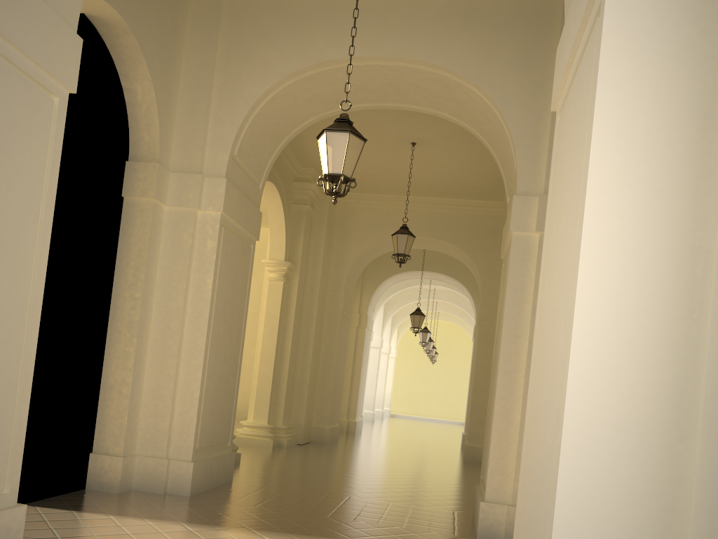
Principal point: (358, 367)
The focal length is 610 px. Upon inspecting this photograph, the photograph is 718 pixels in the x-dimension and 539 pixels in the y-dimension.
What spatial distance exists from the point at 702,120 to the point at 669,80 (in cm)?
23

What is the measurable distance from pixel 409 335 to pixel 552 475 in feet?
131

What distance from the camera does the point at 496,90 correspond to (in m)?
7.29

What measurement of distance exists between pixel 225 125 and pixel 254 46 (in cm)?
106

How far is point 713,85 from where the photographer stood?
104 inches

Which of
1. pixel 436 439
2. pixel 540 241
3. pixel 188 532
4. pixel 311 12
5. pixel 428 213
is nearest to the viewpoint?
pixel 188 532

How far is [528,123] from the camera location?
7.22 metres

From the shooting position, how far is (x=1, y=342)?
168 inches

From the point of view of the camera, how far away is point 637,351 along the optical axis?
2.64 m

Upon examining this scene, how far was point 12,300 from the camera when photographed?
4.32 metres

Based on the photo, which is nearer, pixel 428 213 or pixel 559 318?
pixel 559 318

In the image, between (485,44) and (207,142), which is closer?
(485,44)

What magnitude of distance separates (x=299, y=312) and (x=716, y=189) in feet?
41.6

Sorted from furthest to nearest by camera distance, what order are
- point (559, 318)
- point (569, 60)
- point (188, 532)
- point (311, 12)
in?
point (311, 12) > point (188, 532) > point (569, 60) > point (559, 318)

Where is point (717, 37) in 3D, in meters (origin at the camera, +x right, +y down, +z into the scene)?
(1.55, -1.43, 2.65)

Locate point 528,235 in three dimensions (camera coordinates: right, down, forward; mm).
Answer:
(1973, -1537, 7153)

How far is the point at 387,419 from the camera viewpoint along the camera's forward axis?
33346mm

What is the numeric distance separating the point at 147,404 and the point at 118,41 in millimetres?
4160

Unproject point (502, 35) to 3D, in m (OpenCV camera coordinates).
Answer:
(1.71, -3.95, 7.31)

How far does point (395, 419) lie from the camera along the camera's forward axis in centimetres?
3444

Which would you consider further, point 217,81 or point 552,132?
point 217,81

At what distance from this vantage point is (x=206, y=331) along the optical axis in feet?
25.2

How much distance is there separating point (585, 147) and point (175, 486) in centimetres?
632
